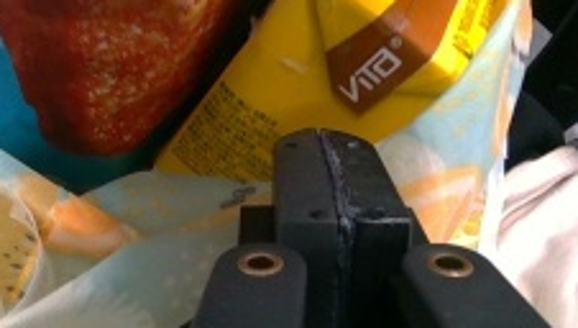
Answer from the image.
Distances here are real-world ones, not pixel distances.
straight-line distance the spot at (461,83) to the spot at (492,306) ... 0.05 m
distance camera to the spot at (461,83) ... 0.11 m
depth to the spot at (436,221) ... 0.10 m
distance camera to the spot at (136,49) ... 0.11 m
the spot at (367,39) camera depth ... 0.10 m
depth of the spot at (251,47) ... 0.11 m
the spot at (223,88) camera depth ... 0.12 m
